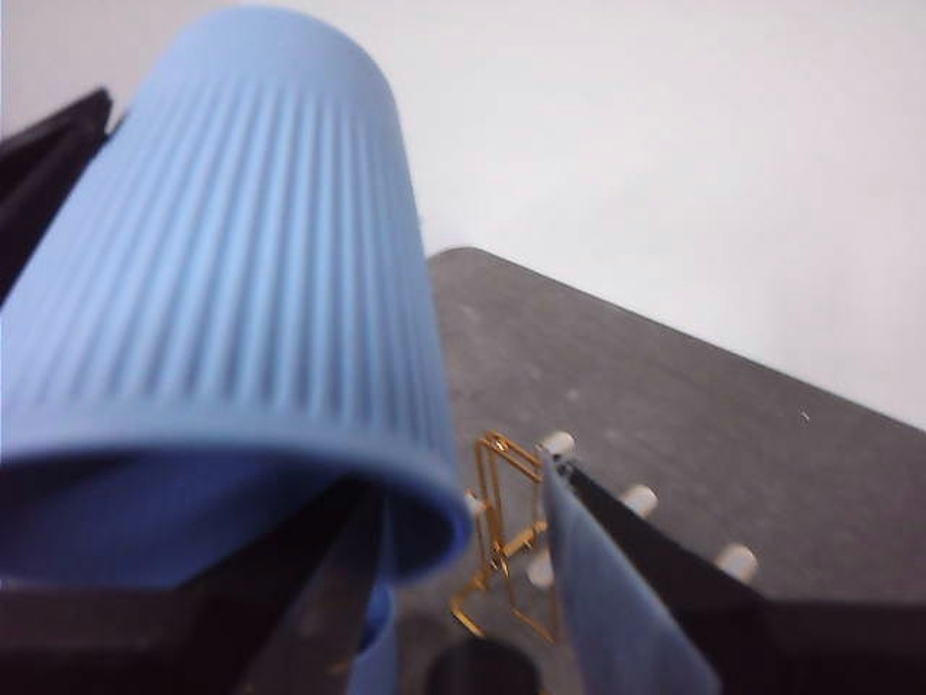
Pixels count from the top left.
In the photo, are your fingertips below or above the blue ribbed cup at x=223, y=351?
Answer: Below.
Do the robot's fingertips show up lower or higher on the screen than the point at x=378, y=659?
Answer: Higher.
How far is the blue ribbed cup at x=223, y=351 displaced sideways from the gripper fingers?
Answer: Left 3 cm.
